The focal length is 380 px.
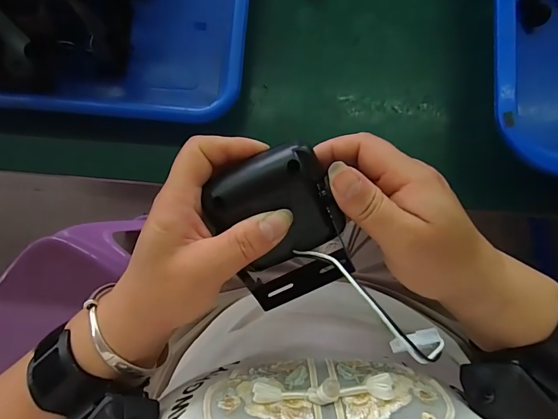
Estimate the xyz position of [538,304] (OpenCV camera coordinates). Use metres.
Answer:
(0.143, 0.052, 0.214)

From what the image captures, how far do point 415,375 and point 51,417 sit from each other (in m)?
0.217

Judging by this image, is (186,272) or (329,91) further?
(329,91)

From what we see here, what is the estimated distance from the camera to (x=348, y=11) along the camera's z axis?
0.981 ft

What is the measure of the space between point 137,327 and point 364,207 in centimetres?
14.2

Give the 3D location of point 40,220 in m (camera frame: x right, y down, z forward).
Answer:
(-0.829, 0.034, 1.295)

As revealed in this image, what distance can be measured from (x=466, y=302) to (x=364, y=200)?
85 millimetres

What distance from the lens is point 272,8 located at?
30.3 cm

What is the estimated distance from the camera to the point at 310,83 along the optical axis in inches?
11.60

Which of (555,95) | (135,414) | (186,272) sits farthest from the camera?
(555,95)

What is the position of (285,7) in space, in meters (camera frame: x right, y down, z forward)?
(0.005, -0.166, 0.303)

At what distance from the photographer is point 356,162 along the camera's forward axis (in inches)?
8.52

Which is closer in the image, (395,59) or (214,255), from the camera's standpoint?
(214,255)

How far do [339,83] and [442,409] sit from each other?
225mm

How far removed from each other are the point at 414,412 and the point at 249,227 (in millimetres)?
127

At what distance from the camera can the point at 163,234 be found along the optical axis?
0.644ft

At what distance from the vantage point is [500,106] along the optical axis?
9.58 inches

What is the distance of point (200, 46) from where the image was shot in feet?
0.979

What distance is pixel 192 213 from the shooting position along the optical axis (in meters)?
0.204

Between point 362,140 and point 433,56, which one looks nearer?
point 362,140

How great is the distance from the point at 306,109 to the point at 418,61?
9.5 cm

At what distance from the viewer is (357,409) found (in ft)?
0.685

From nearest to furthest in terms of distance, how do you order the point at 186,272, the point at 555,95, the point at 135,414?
the point at 186,272
the point at 135,414
the point at 555,95
